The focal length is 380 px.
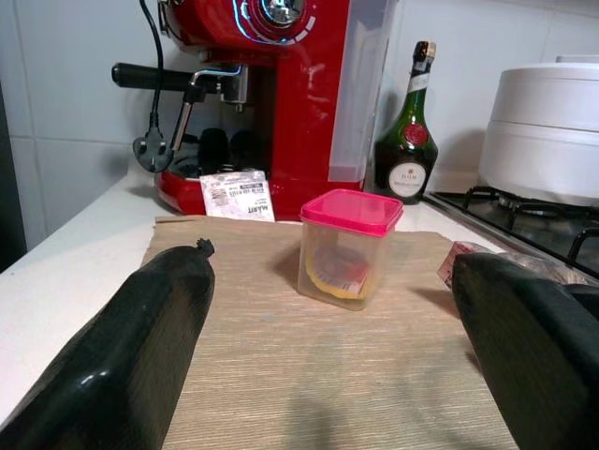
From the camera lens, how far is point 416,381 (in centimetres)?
20.2

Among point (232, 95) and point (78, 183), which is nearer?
point (232, 95)

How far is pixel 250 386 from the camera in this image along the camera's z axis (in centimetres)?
18.4

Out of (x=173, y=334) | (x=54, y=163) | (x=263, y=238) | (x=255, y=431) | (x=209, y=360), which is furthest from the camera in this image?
(x=54, y=163)

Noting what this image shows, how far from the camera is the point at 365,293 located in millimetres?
267

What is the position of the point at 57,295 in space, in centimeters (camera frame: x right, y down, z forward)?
(-15.9, 4.5, 24.6)

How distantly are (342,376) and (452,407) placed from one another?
56mm

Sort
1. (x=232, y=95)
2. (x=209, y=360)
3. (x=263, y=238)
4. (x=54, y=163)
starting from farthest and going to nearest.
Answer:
(x=54, y=163) > (x=232, y=95) > (x=263, y=238) > (x=209, y=360)

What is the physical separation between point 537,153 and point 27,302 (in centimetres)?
55.5

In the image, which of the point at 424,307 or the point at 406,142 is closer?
the point at 424,307

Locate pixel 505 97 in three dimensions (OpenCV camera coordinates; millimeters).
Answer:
(280, -177, 521)

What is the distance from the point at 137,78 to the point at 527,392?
1.582ft

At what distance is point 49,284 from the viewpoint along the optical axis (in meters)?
0.257

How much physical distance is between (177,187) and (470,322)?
1.225 ft

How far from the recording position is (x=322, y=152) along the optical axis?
16.89 inches

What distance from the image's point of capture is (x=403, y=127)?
57.0cm

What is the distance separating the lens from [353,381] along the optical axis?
0.646 feet

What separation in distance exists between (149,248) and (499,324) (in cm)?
30.1

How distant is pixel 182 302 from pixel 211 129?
52.2 cm

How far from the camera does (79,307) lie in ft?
0.772

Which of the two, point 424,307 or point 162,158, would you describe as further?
point 162,158

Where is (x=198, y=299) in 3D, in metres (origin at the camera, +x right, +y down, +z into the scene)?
(-0.024, 0.017, 0.089)

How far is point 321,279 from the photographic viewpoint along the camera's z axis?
27.3 centimetres
